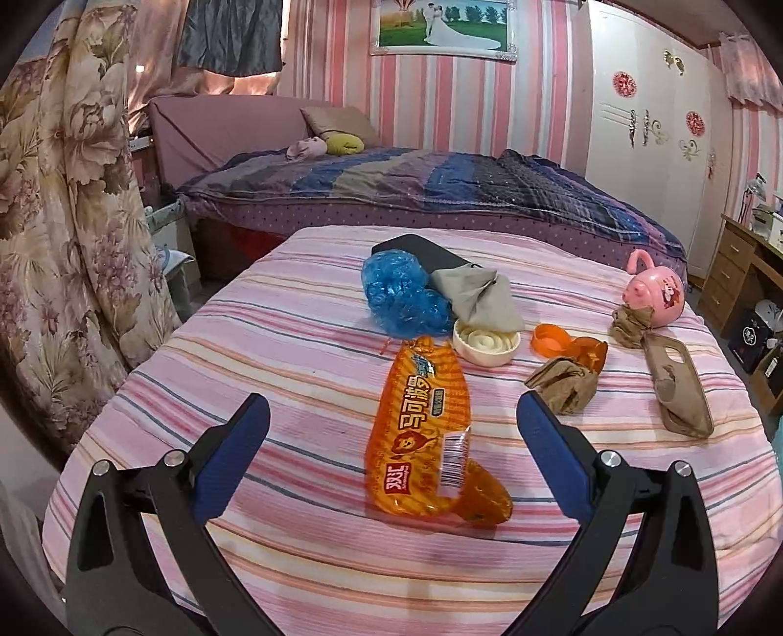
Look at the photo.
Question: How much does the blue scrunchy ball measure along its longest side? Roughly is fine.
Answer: 3 in

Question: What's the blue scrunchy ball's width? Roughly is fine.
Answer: 2 in

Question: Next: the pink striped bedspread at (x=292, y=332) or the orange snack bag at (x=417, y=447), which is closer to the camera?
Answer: The orange snack bag

